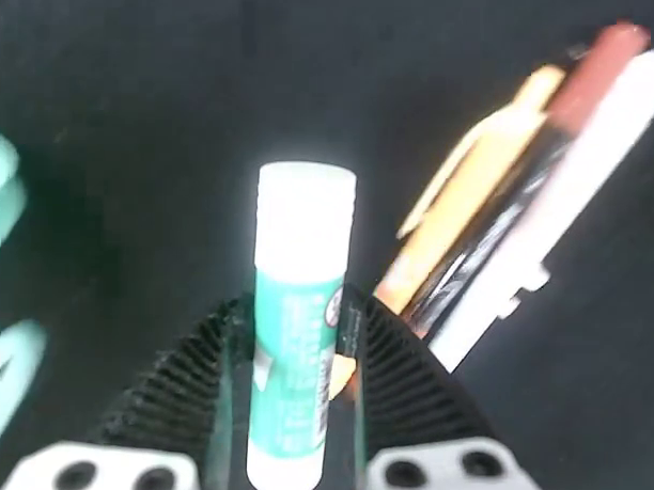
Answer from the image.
Pixel x=148, y=184 closer than 33 cm to the lens?

yes

What is the depth value of pixel x=57, y=404?

approximately 20.9 cm

Work out how far pixel x=115, y=363 is from the camera's viewpoint.

approximately 19.4 cm

i need the depth for pixel x=631, y=428

approximately 18.9 cm

Pixel x=546, y=388 and pixel x=292, y=249: which one is nearer to the camera?

pixel x=292, y=249

How much distance separates the camera from pixel x=16, y=98?

approximately 13.9 cm

